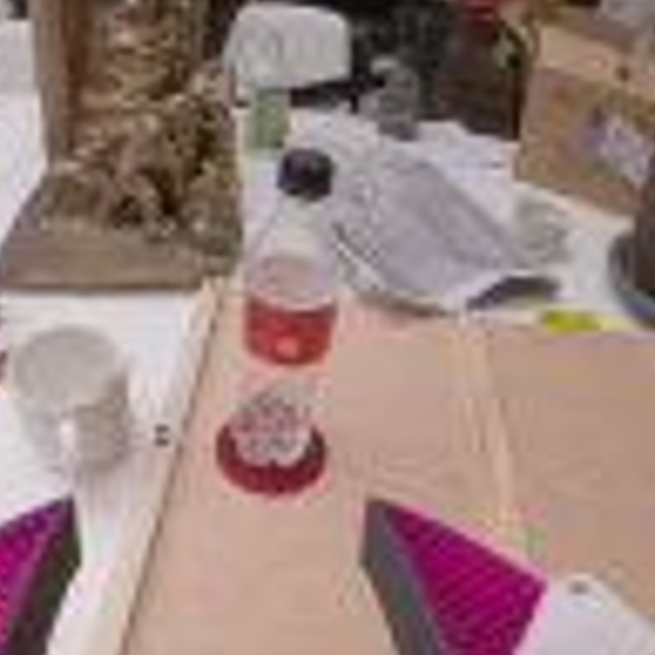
How far is the wooden model at column 145, row 145 beyond the cluttered tabletop at column 651, row 482 as seen from the camera in mm?
Answer: 87 mm
How far is the point at column 151, row 138 beyond the little red coaster at column 273, row 482 as seen from the camera in mm?
Answer: 132 mm
How far is the point at column 624, row 104 beyond the point at column 503, row 334 as seen from the camera in mm?
Answer: 191 mm
How far is the point at column 449, row 91 beyond the point at column 509, row 395 as seen from the camera in mm?
Answer: 1723 mm
Estimate how far from the lens the point at column 327, row 550 is. In mm, please.
Answer: 401 mm
What's the camera's distance to the point at column 165, row 313 in mm?
Answer: 578 mm
